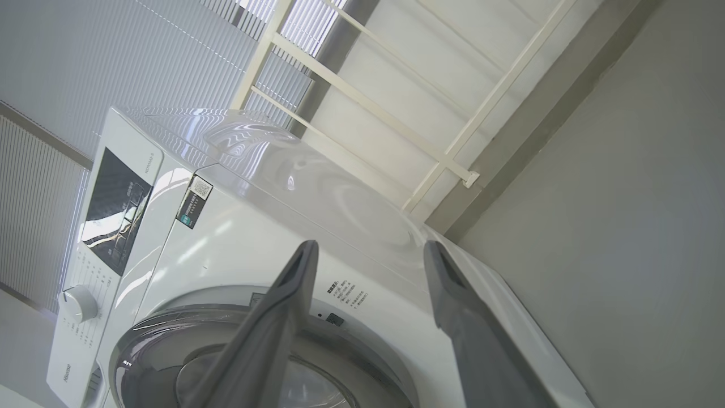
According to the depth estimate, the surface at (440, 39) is 40 inches from the camera.
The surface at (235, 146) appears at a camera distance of 17 inches.
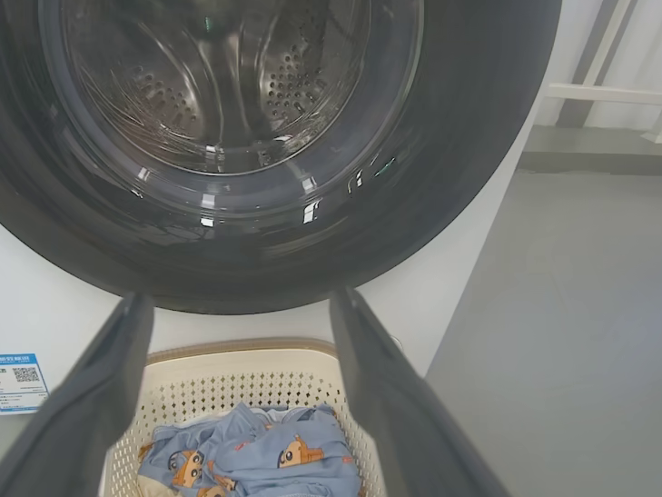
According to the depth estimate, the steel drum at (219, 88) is 16 inches from the camera.
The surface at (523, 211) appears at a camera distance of 49 inches.
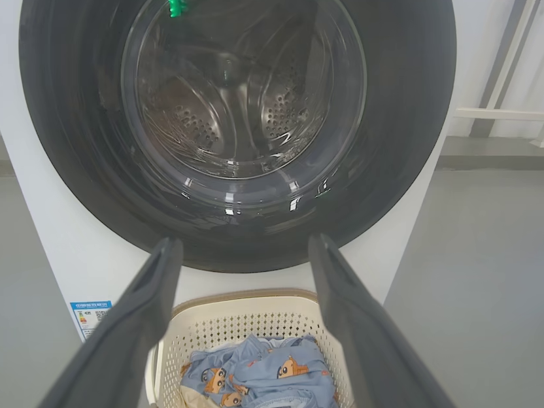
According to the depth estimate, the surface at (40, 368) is 21 inches from the camera.
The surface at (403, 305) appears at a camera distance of 29 inches.
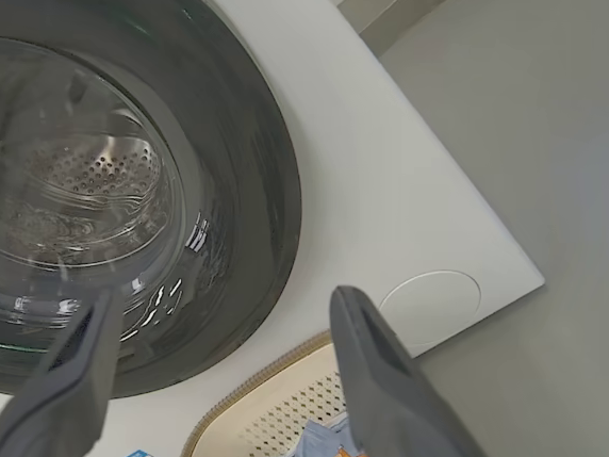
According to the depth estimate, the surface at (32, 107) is 16 inches from the camera.
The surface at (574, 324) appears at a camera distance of 22 inches.
